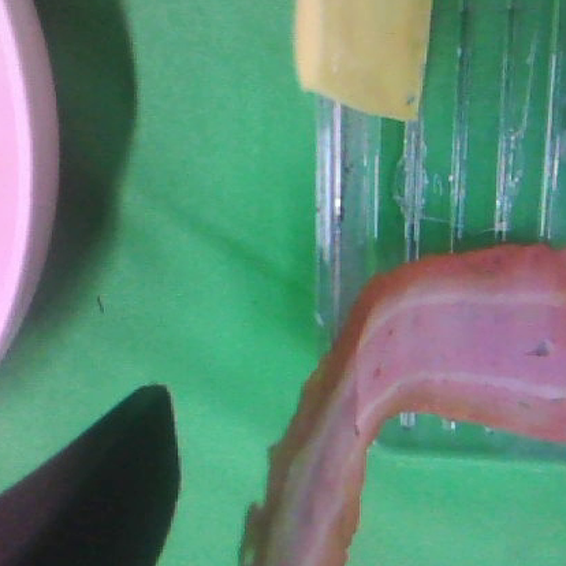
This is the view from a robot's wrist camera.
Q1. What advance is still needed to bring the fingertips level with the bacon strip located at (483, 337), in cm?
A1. Around 4.7 centimeters to go.

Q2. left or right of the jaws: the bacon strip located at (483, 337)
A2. Going by the photo, right.

